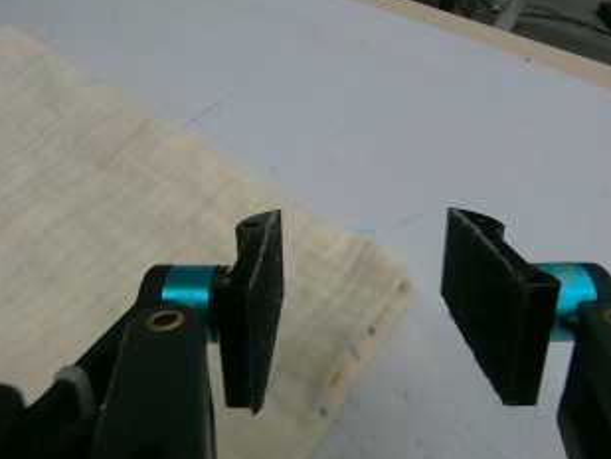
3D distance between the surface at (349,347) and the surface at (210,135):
139 millimetres
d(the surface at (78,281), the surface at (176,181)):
61 millimetres
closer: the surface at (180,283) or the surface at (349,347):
The surface at (180,283)
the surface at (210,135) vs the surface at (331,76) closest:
The surface at (210,135)
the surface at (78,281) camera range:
176 millimetres
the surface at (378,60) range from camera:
286 millimetres
